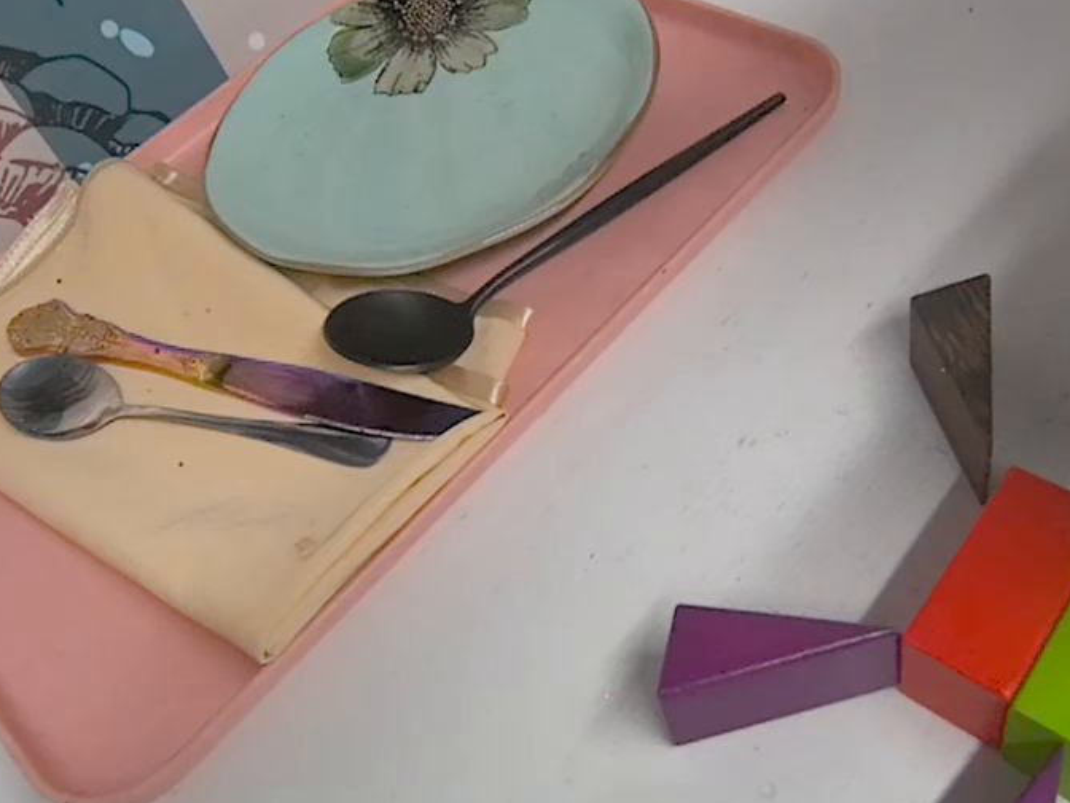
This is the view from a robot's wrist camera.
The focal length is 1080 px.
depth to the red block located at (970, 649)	26.5 centimeters.
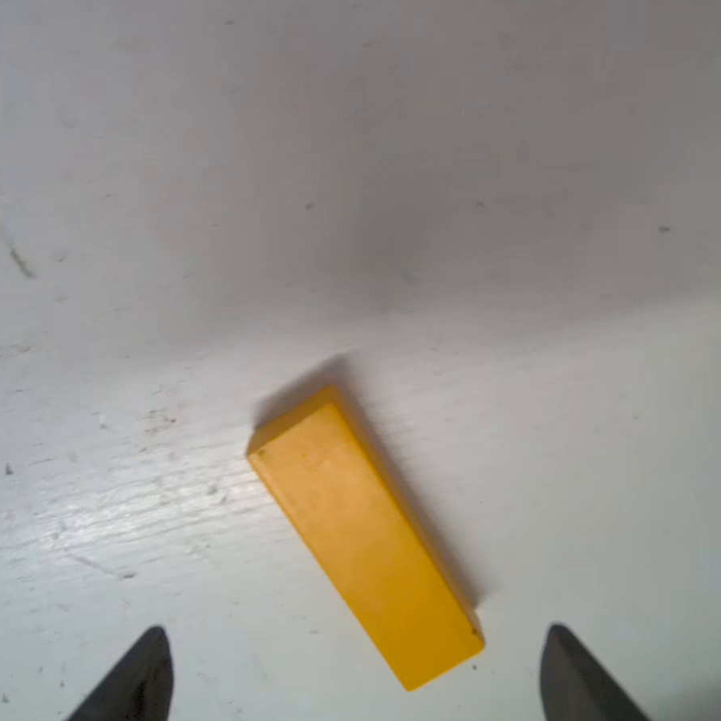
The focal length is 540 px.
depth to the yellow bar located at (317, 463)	15.0 centimeters.
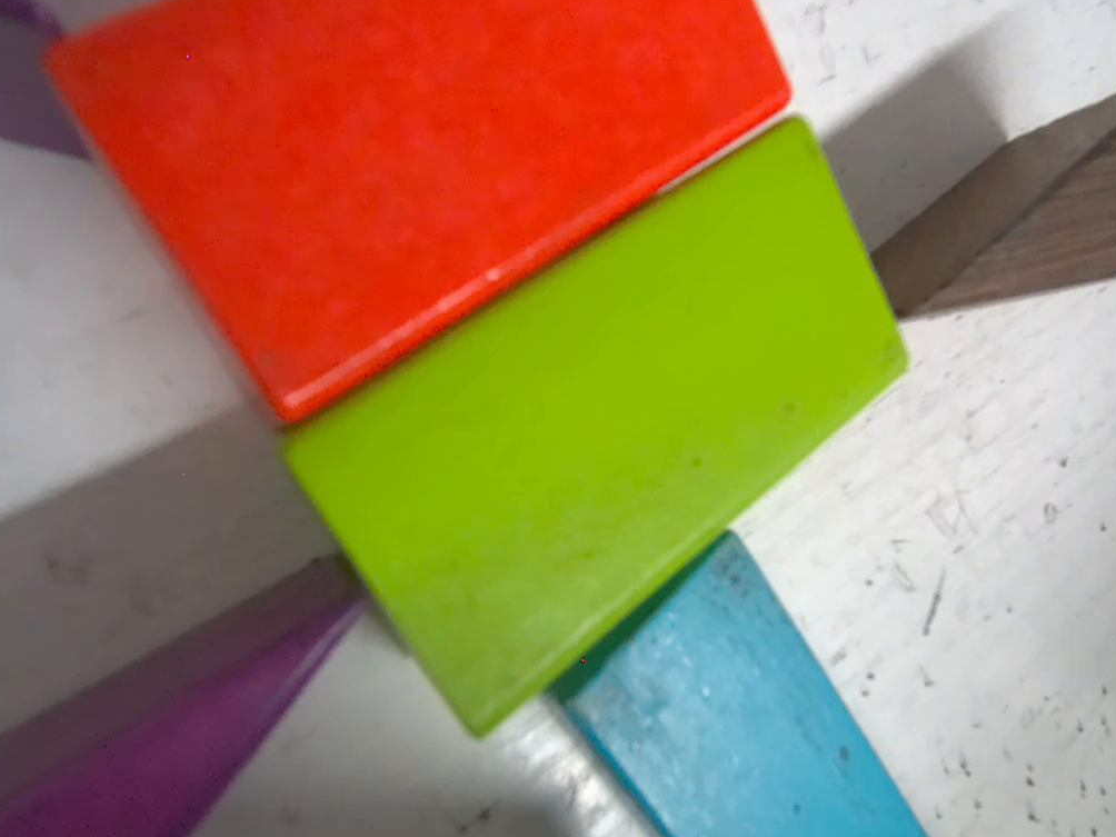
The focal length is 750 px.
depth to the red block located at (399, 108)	6.1 centimeters.
